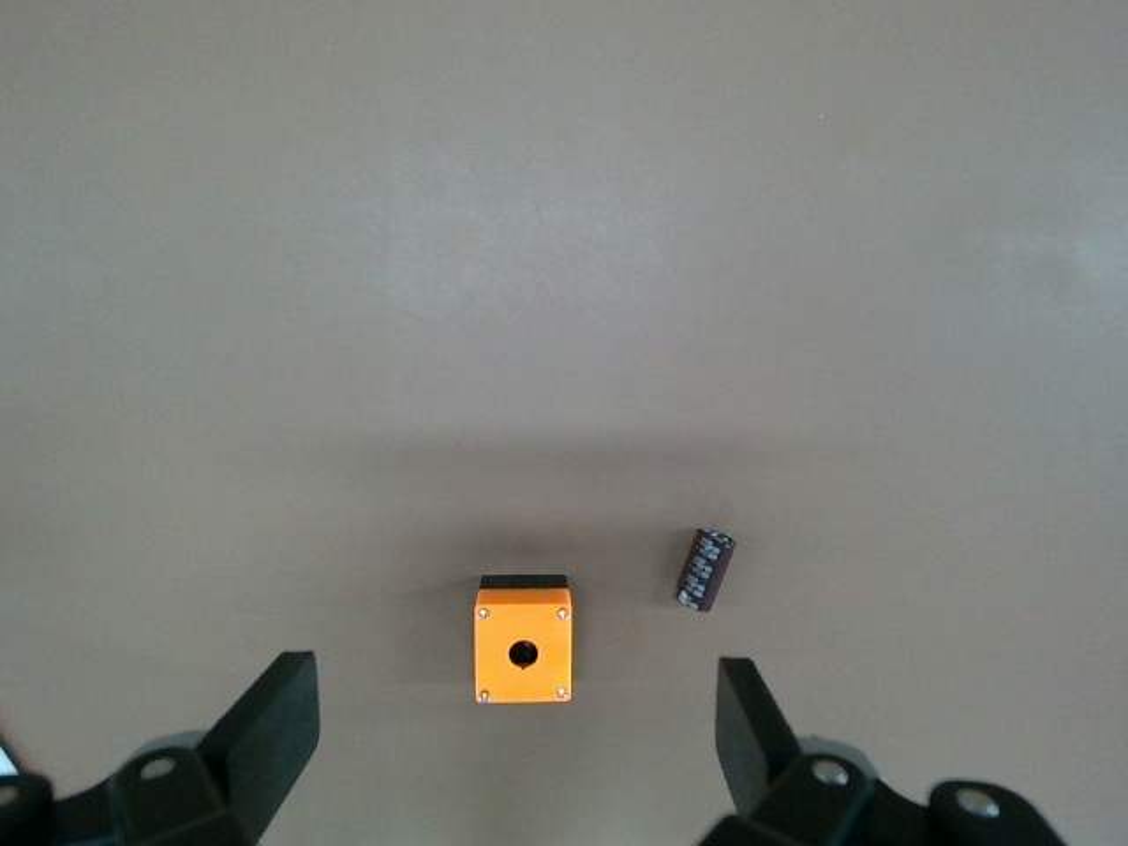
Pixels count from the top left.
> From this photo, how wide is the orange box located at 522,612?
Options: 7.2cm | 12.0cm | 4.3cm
7.2cm
